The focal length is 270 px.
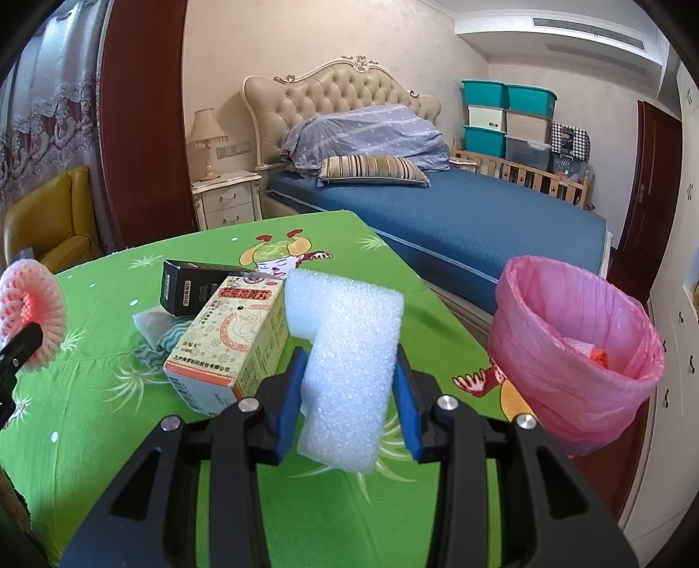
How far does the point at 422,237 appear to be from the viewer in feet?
2.71

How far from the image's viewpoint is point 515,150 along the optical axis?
235.2 cm

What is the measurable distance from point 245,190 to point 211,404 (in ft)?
5.45

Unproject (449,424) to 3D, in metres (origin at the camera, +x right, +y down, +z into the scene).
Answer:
(0.030, 0.040, 0.068)

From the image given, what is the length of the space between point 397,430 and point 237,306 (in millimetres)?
133

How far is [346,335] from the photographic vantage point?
112mm

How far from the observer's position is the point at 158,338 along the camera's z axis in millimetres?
175

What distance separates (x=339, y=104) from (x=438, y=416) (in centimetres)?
233.2

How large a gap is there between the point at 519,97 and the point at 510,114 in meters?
0.27

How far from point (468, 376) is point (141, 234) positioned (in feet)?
2.90

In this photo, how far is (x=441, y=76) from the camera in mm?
2330

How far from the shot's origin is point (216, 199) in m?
1.45

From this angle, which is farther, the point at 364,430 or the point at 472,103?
the point at 472,103

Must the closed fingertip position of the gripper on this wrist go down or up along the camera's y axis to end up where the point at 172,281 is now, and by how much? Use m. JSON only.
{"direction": "up", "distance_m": 0.042}

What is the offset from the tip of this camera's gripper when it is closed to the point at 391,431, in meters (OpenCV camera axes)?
(0.025, 0.053, 0.020)

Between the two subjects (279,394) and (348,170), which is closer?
(279,394)

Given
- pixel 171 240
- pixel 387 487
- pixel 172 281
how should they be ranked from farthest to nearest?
1. pixel 171 240
2. pixel 172 281
3. pixel 387 487

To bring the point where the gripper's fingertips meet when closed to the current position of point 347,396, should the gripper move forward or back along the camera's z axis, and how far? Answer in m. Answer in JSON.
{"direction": "back", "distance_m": 0.035}

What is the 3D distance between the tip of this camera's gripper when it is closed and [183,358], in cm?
9.8

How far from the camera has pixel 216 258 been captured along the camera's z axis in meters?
0.35

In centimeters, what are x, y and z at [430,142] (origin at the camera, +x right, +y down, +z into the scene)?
(61.9, -110.9, 177.6)

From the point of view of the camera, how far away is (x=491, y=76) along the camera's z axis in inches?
106.22

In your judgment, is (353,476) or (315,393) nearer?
(315,393)

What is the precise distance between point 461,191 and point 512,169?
1.97 meters

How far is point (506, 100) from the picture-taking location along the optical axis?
7.165 ft

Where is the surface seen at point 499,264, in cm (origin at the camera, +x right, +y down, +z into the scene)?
(39.8, -6.2, 63.3)

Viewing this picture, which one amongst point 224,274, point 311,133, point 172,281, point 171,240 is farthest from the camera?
point 311,133
